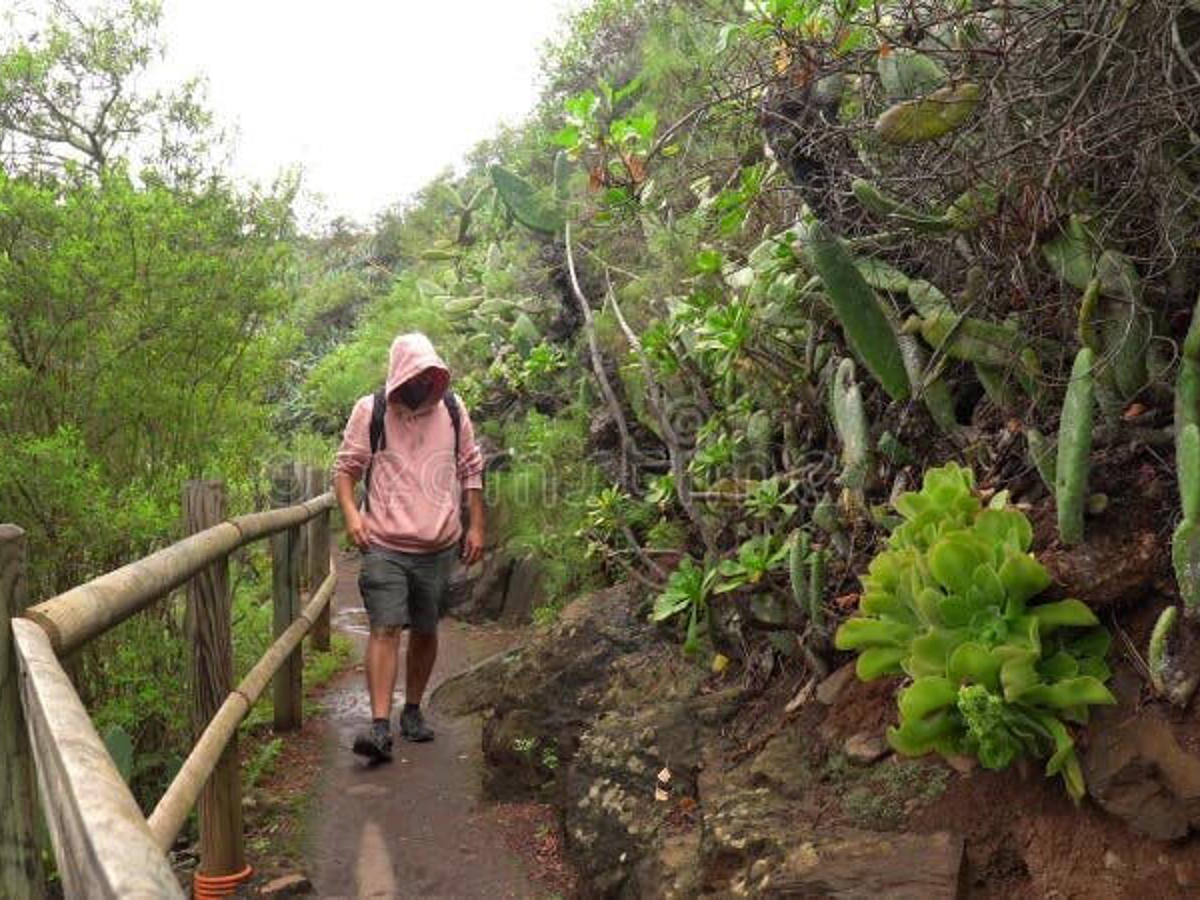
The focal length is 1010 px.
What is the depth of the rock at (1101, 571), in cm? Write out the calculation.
Edge pixels: (1053, 584), (1164, 559)
Actual size ≈ 25.2 cm
Size in the image = √((1164 - 1053)² + (584 - 559)²) = 114 px
Distance from the camera = focal length × actual size / size in the image = 1010 × 25.2 / 114 = 223.3 cm
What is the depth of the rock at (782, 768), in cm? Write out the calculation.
Edge pixels: (748, 767), (813, 767)
Actual size ≈ 18.4 cm
Size in the image = 813 - 748 = 65 px
Distance from the camera = focal length × actual size / size in the image = 1010 × 18.4 / 65 = 285.9 cm
